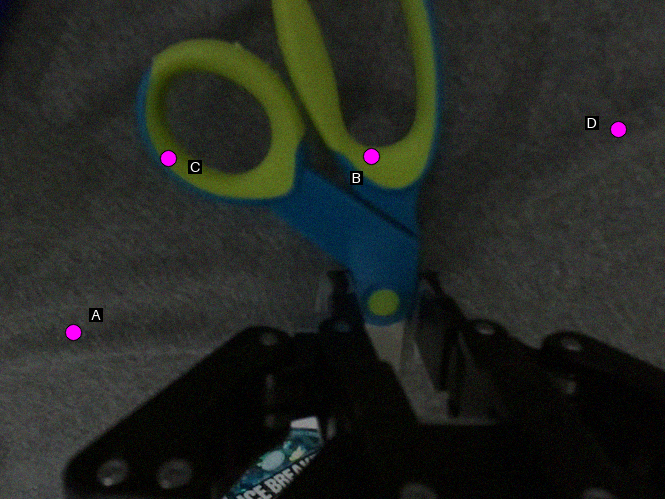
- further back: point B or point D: Point D.
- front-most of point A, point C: Point C.
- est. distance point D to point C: 6 inches.
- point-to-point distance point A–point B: 6 inches.
